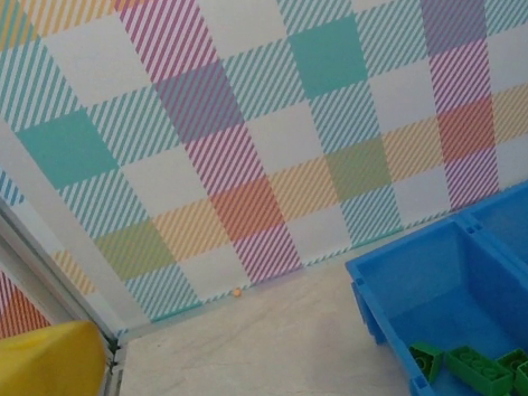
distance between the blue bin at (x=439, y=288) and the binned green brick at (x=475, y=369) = 13.2 centimetres.
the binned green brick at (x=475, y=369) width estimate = 3.3 centimetres.
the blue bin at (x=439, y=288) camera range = 56.4 centimetres.
